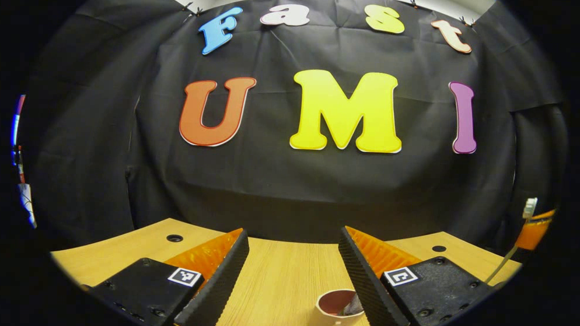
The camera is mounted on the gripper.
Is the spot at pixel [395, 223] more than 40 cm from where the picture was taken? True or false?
true

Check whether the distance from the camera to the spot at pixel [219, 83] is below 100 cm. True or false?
true

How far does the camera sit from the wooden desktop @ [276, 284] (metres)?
roughly 0.299 m

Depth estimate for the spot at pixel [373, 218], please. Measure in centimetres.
roughly 50.3 cm

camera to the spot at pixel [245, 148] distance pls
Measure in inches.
roughly 21.7 in

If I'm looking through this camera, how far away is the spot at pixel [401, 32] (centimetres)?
roughly 50.0 cm

